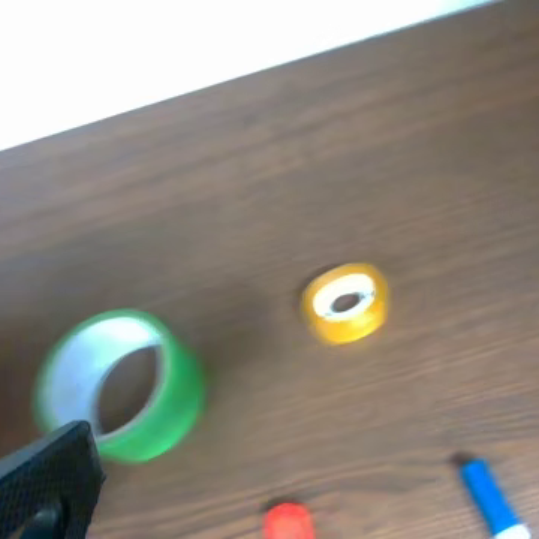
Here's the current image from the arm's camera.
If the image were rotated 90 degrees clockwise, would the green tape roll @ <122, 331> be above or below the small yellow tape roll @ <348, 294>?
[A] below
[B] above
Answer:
[B] above
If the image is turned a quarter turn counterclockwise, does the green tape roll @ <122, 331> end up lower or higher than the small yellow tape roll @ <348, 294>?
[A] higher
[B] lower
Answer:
[B] lower
